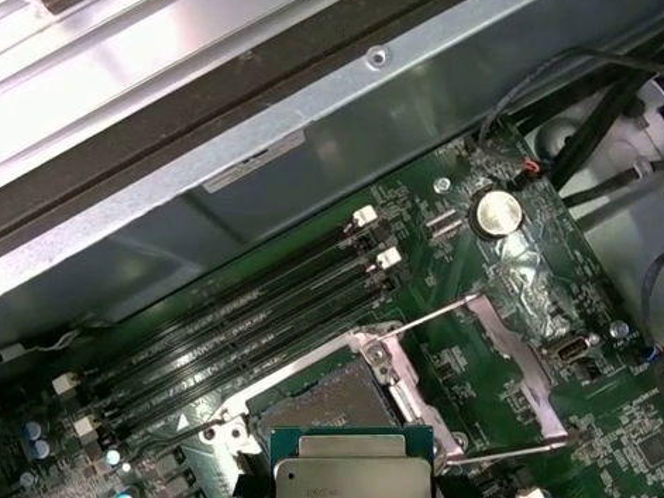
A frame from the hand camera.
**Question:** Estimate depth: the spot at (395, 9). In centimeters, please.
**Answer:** The depth is 10.8 cm.

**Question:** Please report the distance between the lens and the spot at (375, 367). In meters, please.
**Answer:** Looks like 0.246 m.

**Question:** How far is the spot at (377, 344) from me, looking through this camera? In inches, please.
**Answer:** That's 9.6 in.

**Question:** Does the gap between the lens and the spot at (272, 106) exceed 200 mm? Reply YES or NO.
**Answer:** NO

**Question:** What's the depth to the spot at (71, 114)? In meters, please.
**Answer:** It's roughly 0.282 m from the lens.

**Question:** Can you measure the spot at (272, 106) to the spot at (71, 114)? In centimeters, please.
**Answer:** I get 21.7 cm.

